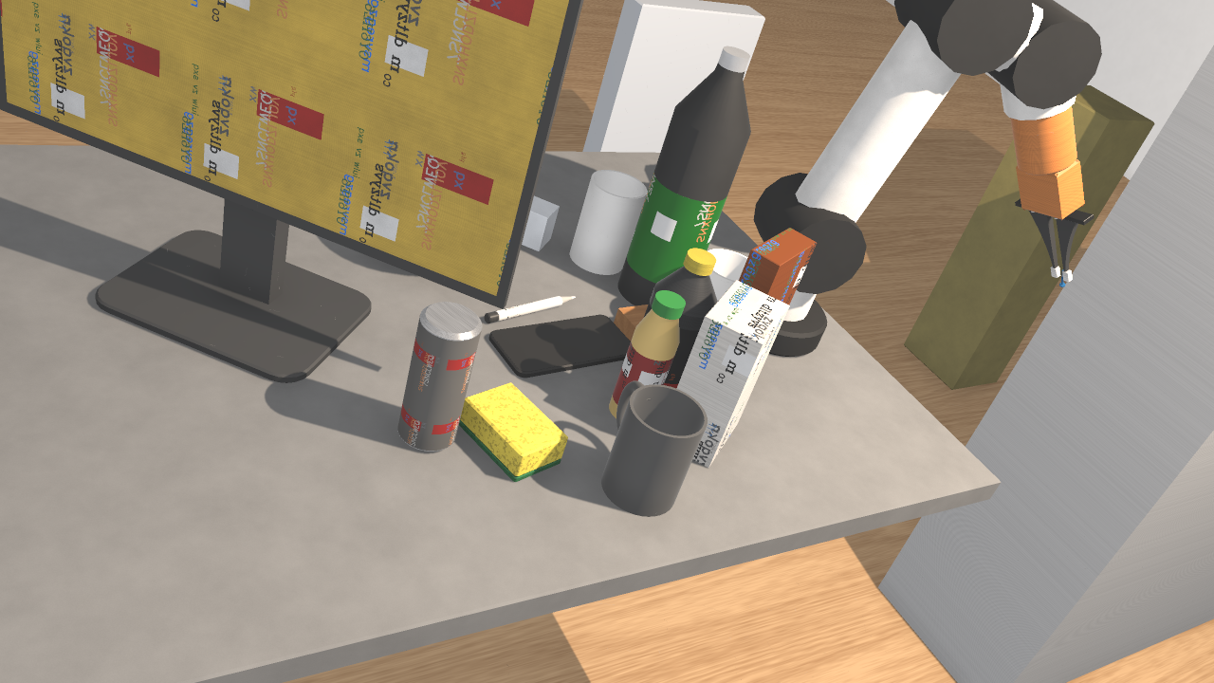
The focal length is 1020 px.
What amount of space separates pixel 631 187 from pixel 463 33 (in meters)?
0.469

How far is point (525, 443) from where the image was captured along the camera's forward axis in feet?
2.989

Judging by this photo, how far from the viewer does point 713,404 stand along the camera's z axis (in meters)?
0.970

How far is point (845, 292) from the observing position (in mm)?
2923

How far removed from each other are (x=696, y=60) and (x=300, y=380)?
5.665ft

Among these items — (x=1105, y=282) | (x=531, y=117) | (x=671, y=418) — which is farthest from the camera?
(x=1105, y=282)

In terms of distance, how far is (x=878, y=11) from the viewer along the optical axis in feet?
19.129

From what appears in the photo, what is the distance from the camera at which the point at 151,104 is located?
922 millimetres

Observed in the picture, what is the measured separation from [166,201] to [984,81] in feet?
16.071

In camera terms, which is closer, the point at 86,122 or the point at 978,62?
the point at 86,122

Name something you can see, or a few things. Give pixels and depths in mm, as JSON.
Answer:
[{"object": "can", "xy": [438, 376], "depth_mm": 865}, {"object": "box", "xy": [729, 360], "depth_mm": 942}]

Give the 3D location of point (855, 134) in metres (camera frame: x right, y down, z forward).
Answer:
(0.266, -0.222, 1.095)

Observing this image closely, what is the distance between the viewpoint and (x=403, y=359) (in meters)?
1.017

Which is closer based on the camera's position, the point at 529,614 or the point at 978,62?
the point at 529,614

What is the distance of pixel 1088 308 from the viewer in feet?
5.059

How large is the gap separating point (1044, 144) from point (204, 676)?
1010 millimetres

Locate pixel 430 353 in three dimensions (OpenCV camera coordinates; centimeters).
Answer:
(-14.8, 1.0, 85.4)

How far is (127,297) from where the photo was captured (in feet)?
3.166
